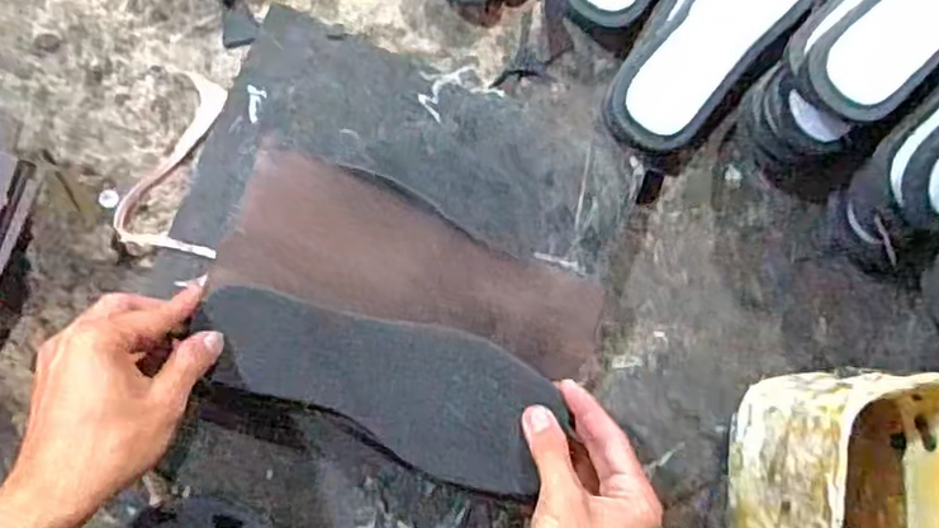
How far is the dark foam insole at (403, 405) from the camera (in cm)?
49.5
